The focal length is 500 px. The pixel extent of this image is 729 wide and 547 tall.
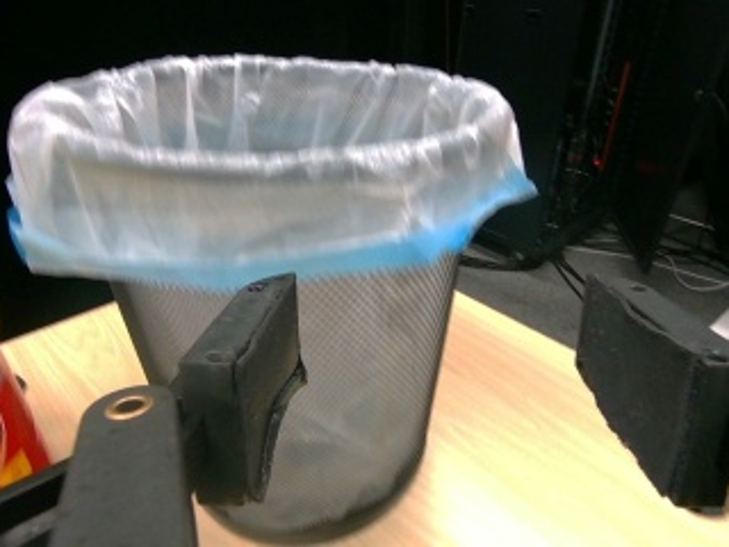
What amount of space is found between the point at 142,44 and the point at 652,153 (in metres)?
1.64

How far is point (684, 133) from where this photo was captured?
4.880 ft

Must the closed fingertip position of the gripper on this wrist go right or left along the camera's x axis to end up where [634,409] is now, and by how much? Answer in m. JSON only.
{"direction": "right", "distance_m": 0.030}

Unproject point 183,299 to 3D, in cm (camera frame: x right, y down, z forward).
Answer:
(-7.9, 1.1, 22.2)

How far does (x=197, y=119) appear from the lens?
0.35 m

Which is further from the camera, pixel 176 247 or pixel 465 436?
pixel 465 436

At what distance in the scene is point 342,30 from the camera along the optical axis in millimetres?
1469

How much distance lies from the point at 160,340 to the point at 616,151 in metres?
2.23

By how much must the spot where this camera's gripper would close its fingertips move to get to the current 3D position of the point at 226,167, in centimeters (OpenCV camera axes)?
(-6.4, -4.3, 6.4)

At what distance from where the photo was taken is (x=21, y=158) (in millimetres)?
205

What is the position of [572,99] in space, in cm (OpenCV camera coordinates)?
(85.7, -71.6, 197.5)

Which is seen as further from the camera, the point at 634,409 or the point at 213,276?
the point at 213,276

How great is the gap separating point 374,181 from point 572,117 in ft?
6.86

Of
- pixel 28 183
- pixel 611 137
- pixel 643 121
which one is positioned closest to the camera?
pixel 28 183

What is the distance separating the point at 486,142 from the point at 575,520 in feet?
0.94

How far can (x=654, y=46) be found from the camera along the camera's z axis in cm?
174.9

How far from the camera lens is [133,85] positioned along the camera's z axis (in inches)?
12.03

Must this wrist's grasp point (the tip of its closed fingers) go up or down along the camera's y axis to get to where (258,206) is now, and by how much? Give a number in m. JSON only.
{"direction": "up", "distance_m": 0.031}

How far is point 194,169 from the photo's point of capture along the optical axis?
176 mm

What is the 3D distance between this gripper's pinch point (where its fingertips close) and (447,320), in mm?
200

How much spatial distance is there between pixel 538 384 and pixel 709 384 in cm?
42.4

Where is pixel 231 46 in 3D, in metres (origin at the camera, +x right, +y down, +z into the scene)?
(-0.336, -0.575, 1.273)

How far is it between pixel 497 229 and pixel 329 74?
1.65 metres

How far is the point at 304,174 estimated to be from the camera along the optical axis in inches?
6.97

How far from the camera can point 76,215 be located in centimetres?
20.2

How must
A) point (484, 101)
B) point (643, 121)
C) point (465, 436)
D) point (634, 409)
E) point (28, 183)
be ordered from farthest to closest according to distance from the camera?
point (643, 121)
point (465, 436)
point (484, 101)
point (28, 183)
point (634, 409)

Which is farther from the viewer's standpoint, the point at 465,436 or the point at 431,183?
the point at 465,436
